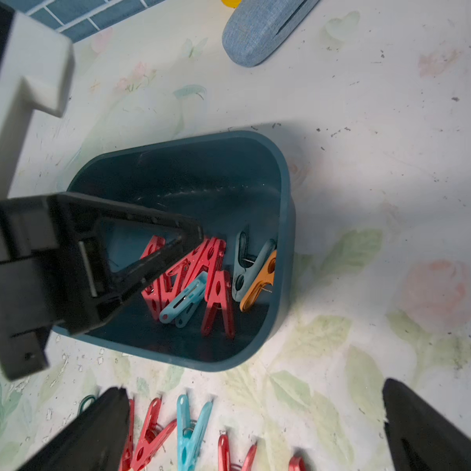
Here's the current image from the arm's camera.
Q1. For a viewer looking at a mirror reflection of this photo, which item sits on the left-hand side, the red clothespin at column 151, row 439 or the orange clothespin at column 263, row 278?
A1. the orange clothespin

Q2. If a laser pointer's dot moved from the red clothespin at column 151, row 439 to the red clip at column 222, row 455 on a screen displaying this picture, would it travel right or left?
A2. right

Q3. Viewing the camera frame through a mirror by mistake, on which side of the gripper would the pale teal clothespin at column 190, row 432 seem to be, right or left?
A3. right

